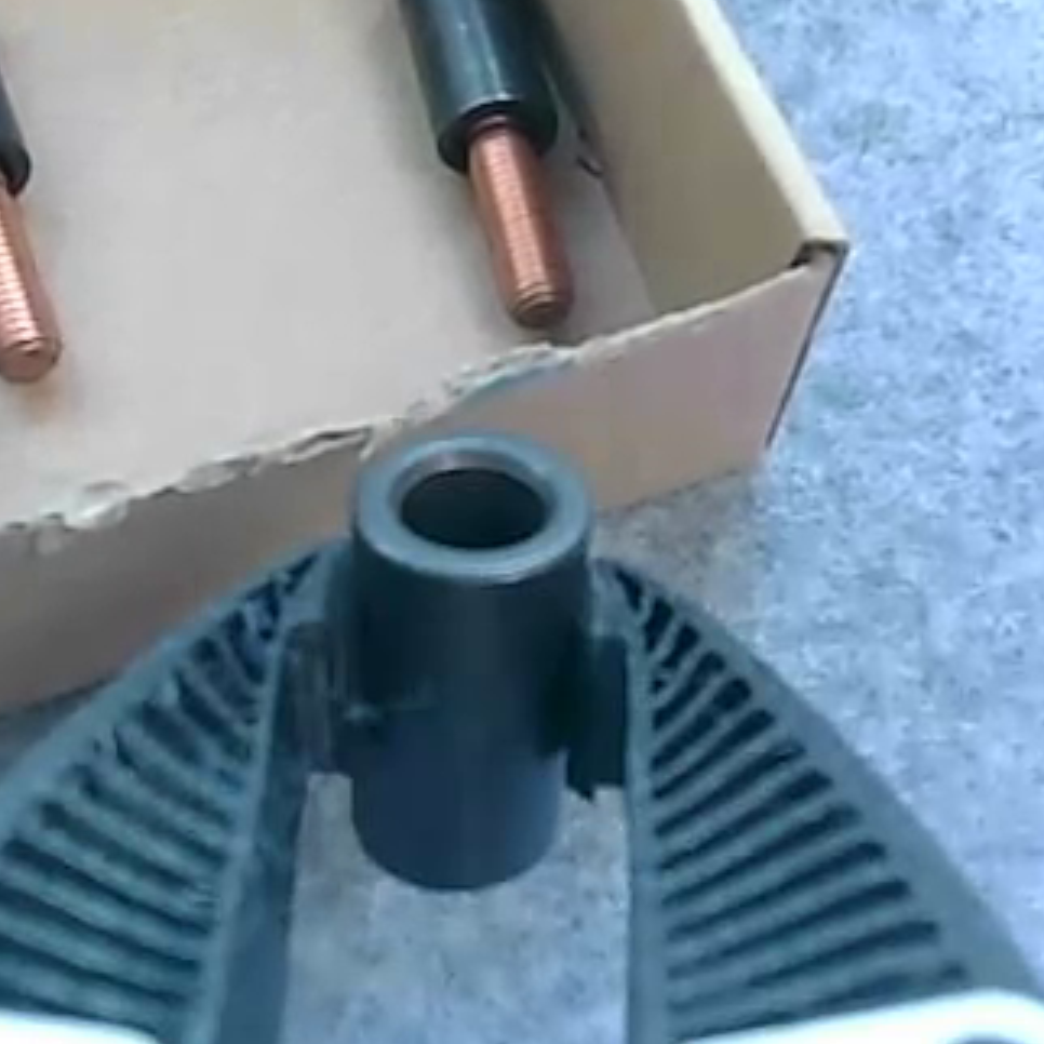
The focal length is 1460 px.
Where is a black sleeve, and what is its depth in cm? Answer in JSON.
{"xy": [458, 669], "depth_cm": 11.3}
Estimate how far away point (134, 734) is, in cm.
9.8
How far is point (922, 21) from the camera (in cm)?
23.9
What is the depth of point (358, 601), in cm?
11.7
